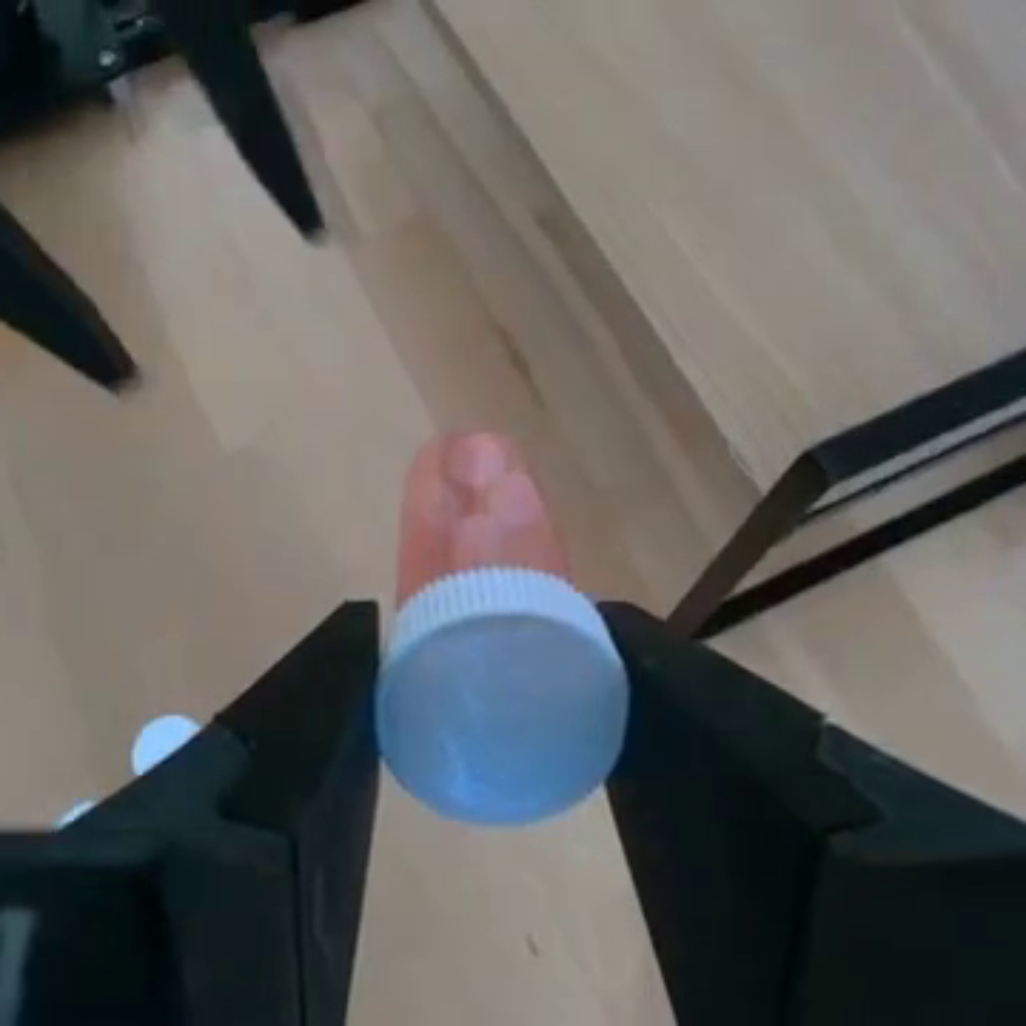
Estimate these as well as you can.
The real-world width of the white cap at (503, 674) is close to 2.5 cm.
